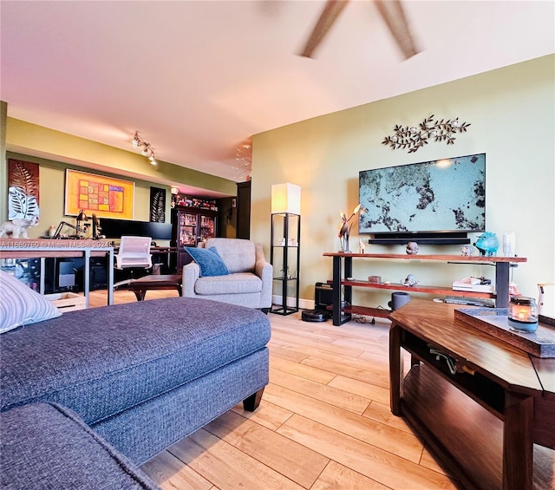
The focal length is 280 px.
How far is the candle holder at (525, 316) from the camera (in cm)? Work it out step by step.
Edge pixels: (523, 296), (523, 332)
Real size: about 12.6 cm
Size in the image = 332 - 296 = 36 px
Distance = focal length * real size / size in the image = 280 * 12.6 / 36 = 98.0 cm
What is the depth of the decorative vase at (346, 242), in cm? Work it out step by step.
Edge pixels: (346, 233), (346, 252)
Real size: about 20.0 cm
Size in the image = 252 - 233 = 19 px
Distance = focal length * real size / size in the image = 280 * 20.0 / 19 = 294.7 cm
